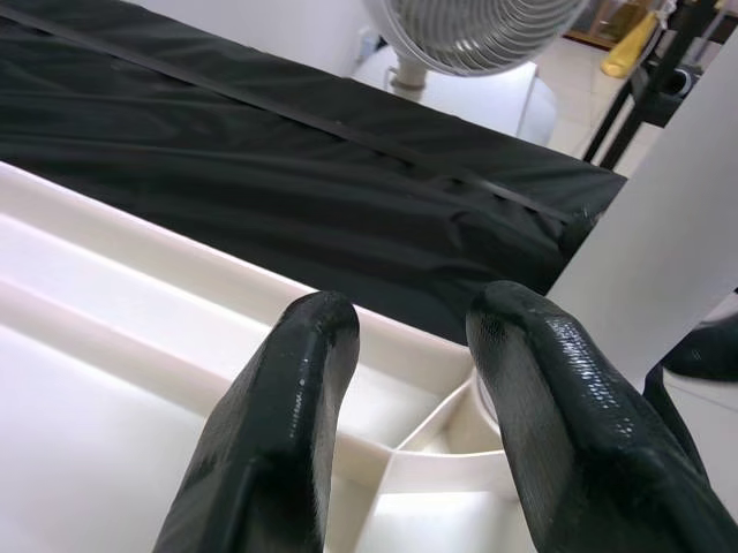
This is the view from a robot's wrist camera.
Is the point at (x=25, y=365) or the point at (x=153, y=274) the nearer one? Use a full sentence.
Between the point at (x=153, y=274) and the point at (x=25, y=365), the nearer to the camera turns out to be the point at (x=25, y=365).

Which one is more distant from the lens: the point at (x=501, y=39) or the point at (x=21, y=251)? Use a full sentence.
In terms of distance to the camera, between the point at (x=501, y=39) and the point at (x=21, y=251) the larger belongs to the point at (x=501, y=39).

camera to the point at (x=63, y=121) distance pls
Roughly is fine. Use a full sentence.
The estimated depth of the point at (x=63, y=121) from the camera is 29 centimeters.

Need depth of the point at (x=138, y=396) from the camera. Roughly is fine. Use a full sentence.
The estimated depth of the point at (x=138, y=396) from the camera is 18 centimeters.

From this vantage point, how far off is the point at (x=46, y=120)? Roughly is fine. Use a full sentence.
The z-distance from the camera to the point at (x=46, y=120) is 29 centimeters.

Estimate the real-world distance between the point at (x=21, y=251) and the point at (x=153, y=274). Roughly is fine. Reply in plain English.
Straight-line distance, the point at (x=21, y=251) to the point at (x=153, y=274): 6 centimeters.

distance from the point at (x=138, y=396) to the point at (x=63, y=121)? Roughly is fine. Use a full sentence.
Measured in 3D, the distance from the point at (x=138, y=396) to the point at (x=63, y=121) is 21 centimeters.

